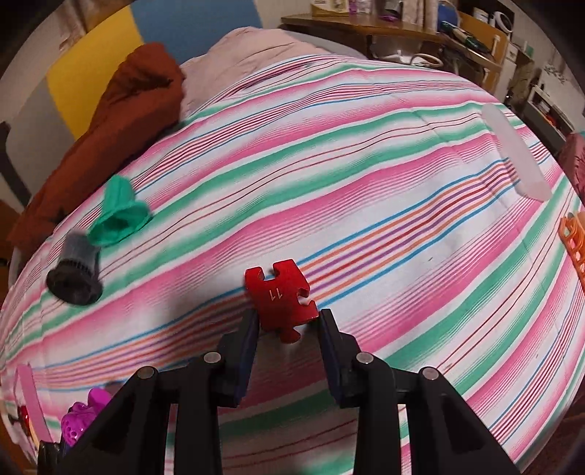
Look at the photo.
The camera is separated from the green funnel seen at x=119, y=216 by 14.6 cm.
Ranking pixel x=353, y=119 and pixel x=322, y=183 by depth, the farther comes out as pixel x=353, y=119.
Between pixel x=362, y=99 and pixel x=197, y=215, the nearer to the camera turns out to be pixel x=197, y=215.
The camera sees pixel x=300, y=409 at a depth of 10.3 cm.
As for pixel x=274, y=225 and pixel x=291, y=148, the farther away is pixel x=291, y=148.
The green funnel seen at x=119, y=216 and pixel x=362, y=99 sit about 26.8 cm from each other.
